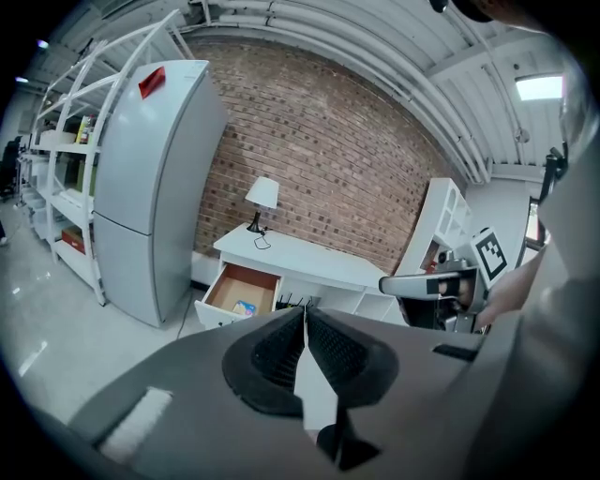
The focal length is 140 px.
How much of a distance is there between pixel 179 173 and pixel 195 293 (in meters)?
1.04

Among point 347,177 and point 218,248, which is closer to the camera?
point 218,248

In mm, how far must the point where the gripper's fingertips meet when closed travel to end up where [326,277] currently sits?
580

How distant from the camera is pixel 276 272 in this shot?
68.4 cm

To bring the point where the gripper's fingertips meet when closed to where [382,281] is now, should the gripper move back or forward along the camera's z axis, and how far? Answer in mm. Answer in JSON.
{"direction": "forward", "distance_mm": 68}

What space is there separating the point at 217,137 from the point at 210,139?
4.57 inches

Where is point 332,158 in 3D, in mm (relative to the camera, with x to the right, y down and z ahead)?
(259, -684, 1112)

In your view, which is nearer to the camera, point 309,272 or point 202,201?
point 309,272

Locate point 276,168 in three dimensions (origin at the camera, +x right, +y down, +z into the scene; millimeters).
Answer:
(-208, -561, 1056)

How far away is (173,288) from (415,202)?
2.49 meters

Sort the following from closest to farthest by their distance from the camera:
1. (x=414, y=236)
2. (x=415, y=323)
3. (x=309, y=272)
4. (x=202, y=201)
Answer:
(x=415, y=323)
(x=309, y=272)
(x=202, y=201)
(x=414, y=236)

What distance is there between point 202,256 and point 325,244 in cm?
112.1

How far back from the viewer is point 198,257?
3.586ft

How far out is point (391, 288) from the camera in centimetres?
16.8

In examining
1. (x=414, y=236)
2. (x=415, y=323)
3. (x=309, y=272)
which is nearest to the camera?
(x=415, y=323)

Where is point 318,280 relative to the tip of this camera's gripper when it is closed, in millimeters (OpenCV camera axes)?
(78, 172, 625)

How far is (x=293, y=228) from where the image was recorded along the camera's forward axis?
1.21 metres

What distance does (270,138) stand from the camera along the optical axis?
0.98 meters

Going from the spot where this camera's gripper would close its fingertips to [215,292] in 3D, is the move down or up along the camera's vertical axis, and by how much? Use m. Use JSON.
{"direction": "down", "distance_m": 0.204}

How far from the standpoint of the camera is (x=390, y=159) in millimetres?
1205

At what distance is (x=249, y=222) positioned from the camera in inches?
44.51

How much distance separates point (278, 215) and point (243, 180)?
40.2cm

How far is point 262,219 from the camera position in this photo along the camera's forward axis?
1144 millimetres

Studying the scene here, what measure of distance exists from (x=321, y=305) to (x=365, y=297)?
0.45 meters

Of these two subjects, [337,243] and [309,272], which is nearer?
[309,272]

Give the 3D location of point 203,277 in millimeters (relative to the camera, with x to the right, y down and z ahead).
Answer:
(-908, 366, 1137)

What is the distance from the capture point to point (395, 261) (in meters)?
1.57
